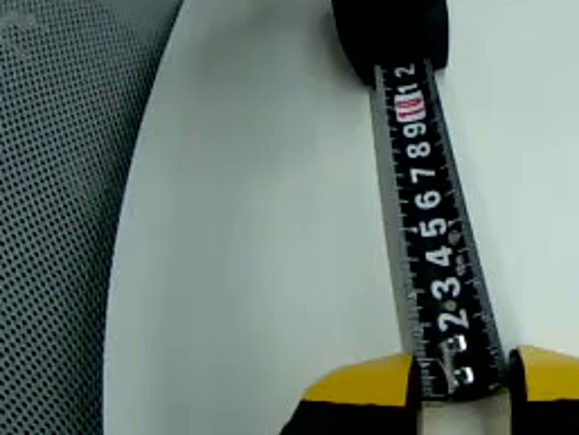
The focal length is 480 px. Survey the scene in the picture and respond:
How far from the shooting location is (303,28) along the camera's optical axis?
0.232 meters

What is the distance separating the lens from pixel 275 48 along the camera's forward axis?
231 millimetres

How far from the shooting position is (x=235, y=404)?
151mm

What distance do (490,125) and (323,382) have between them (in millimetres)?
114

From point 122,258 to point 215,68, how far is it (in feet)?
0.352

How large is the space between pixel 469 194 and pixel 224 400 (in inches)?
4.31

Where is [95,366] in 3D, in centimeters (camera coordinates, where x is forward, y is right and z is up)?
(20.1, -9.4, -6.9)

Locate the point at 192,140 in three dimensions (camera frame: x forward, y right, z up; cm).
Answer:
(22.0, -4.6, 3.3)

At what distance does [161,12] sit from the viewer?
11.78 inches

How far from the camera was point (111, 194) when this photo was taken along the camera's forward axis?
0.814ft

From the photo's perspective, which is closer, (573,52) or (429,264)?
(429,264)

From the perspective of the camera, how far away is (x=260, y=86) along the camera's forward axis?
0.220 metres

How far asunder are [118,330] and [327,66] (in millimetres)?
147

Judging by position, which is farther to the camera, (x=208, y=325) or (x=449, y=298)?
(x=208, y=325)

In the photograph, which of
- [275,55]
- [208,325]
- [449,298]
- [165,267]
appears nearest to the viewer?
[449,298]

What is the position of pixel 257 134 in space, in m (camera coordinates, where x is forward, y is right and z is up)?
(0.205, -0.014, 0.035)

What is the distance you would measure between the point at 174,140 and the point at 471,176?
0.140 metres

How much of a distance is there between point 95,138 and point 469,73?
0.645 ft

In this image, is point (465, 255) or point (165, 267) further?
point (165, 267)

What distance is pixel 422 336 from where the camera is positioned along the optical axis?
122 mm

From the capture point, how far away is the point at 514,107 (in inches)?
6.30

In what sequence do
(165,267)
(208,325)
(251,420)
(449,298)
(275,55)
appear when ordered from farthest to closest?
(275,55), (165,267), (208,325), (251,420), (449,298)

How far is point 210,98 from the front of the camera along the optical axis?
0.231m
